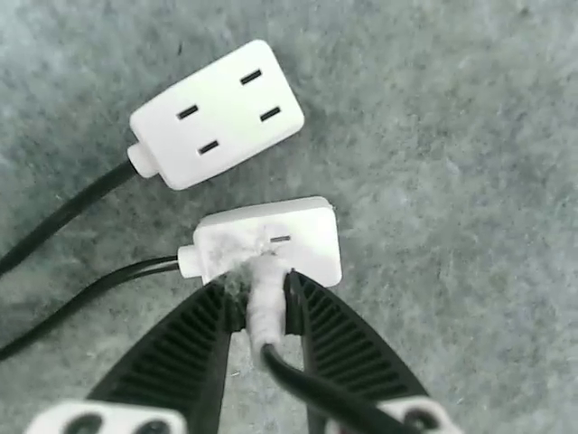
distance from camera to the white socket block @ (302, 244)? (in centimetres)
14.6 cm

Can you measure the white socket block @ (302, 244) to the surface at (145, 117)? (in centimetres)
6.6 cm

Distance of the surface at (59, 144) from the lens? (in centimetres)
14.4 cm

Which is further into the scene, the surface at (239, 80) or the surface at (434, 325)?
The surface at (434, 325)

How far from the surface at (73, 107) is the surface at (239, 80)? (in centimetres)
6.2 cm

